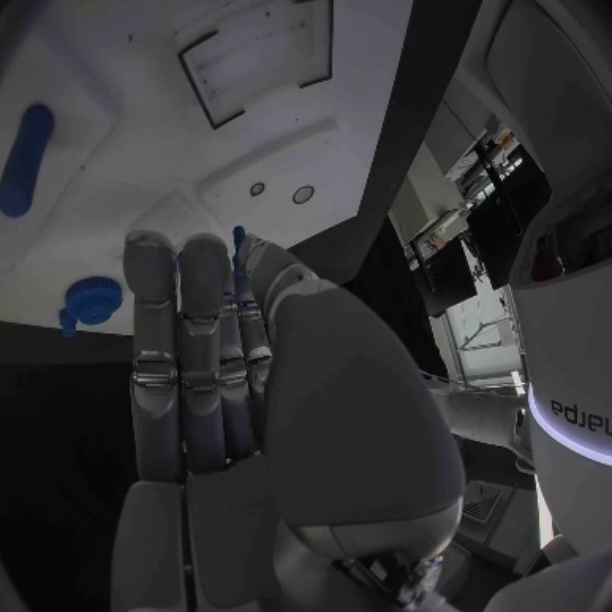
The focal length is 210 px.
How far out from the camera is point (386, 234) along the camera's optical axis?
4.768 ft

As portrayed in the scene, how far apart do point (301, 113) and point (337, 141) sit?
47 mm

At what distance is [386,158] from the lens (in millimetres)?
216

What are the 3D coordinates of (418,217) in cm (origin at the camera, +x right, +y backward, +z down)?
(76.7, -131.2, -49.2)

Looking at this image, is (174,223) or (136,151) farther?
(174,223)

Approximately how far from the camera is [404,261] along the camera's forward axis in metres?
1.439

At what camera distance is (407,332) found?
4.590 ft

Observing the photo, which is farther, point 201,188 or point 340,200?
point 340,200

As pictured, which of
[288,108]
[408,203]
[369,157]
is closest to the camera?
[288,108]

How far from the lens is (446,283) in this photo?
1.402 metres

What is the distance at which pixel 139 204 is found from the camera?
4.49 inches

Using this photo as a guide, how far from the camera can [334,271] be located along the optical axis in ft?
1.716

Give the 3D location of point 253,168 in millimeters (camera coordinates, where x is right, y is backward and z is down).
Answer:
(-37, -143, -82)

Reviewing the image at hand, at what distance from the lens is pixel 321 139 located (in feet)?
0.487

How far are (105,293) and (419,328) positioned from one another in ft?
5.194

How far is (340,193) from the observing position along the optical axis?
23.4 centimetres

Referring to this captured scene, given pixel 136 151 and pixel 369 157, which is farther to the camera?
pixel 369 157

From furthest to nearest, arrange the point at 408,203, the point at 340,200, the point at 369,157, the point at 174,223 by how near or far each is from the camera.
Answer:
the point at 408,203
the point at 340,200
the point at 369,157
the point at 174,223

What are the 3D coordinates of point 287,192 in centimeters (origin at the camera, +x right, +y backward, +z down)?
(-1.7, -18.5, -8.3)

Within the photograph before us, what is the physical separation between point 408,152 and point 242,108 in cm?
21.4

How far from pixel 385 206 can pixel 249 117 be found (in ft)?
0.902

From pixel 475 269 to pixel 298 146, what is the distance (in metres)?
3.462

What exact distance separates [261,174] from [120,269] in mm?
145
